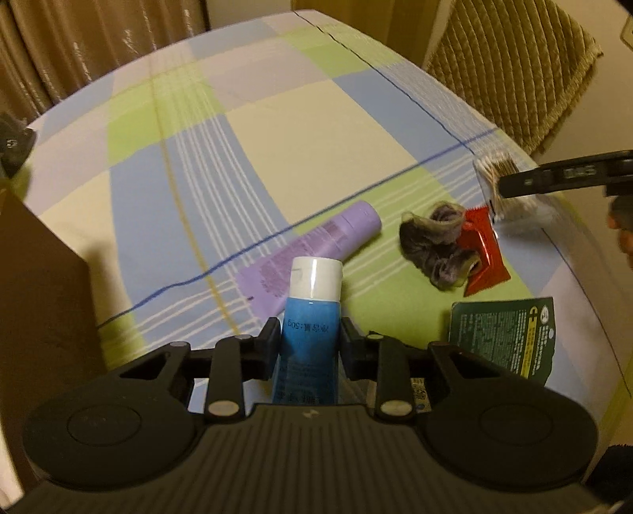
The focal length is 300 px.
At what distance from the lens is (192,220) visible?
0.757 ft

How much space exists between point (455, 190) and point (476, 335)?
15.0 cm

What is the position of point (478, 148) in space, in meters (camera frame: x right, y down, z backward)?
(0.193, -0.119, -0.286)

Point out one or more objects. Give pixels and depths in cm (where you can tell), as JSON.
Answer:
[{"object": "brown box wall", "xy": [44, 308]}, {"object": "grey-purple scrunchie", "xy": [435, 245], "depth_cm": 19.3}, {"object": "white cap", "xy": [316, 279], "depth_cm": 13.8}, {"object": "dark green packet", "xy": [505, 336], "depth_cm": 16.1}, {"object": "swab pack", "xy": [492, 172], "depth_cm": 24.4}, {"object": "plaid tablecloth", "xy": [257, 150], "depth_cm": 26.8}]

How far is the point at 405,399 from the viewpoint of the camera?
2.47 inches

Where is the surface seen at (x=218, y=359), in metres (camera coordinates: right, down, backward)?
(-0.028, 0.032, -0.082)

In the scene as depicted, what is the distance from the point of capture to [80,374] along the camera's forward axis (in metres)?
0.135

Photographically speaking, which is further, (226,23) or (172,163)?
(226,23)

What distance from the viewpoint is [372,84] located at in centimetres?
33.0

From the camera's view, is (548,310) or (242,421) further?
(548,310)

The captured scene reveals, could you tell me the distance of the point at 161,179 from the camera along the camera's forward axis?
0.250 m

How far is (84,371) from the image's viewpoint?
0.465 feet

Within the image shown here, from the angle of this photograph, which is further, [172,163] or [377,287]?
[172,163]

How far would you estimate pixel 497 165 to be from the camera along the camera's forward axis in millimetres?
242

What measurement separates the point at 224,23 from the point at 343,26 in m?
0.748

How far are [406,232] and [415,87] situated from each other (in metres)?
0.260

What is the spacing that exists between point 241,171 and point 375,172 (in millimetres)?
122

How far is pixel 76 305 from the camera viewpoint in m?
0.166
